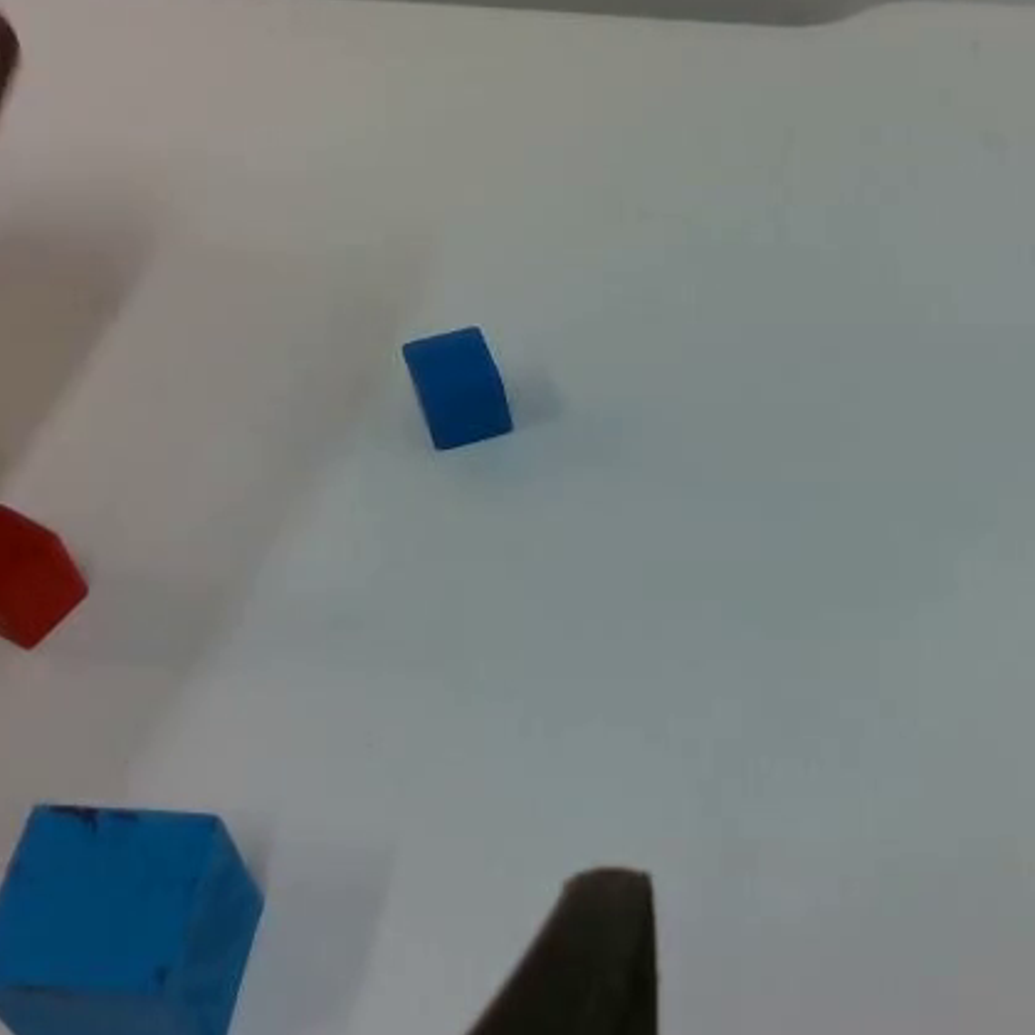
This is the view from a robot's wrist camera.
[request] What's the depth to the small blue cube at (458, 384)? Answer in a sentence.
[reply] The camera is separated from the small blue cube at (458, 384) by 52.2 cm.
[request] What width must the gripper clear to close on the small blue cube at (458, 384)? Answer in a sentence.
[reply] The physical width of the small blue cube at (458, 384) comes out to 2.9 cm.
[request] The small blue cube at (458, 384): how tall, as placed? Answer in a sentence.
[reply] As it sits, the small blue cube at (458, 384) is 3.1 cm tall.
